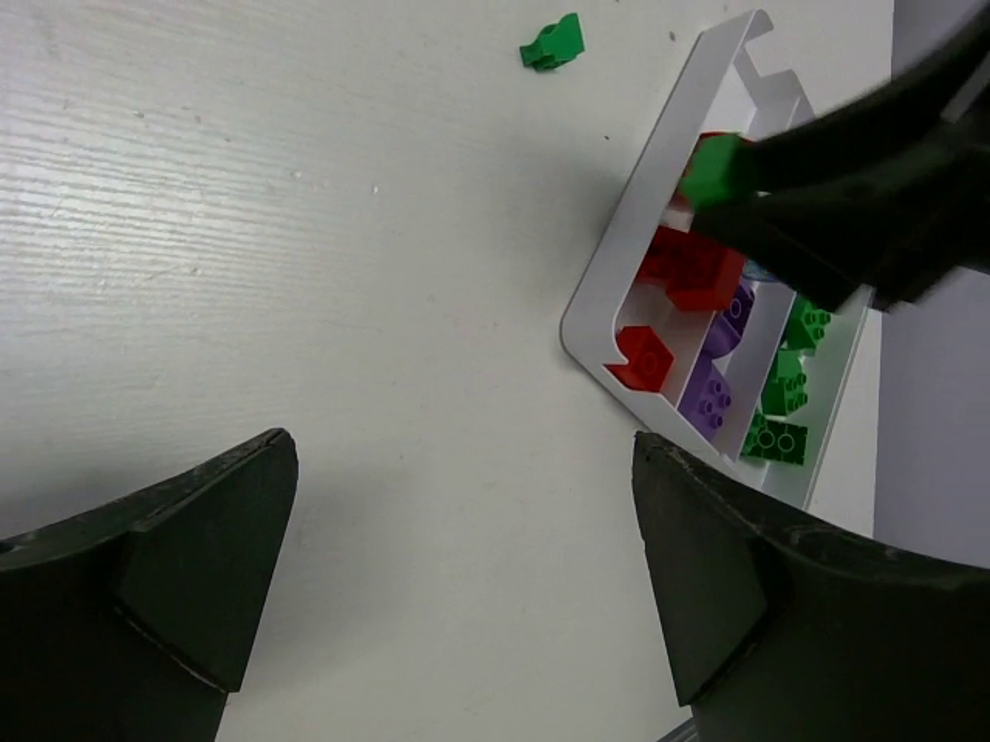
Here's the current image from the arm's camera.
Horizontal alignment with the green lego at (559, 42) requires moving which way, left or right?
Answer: Right
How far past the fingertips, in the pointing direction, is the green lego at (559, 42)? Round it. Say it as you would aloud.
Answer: Twenty-four centimetres
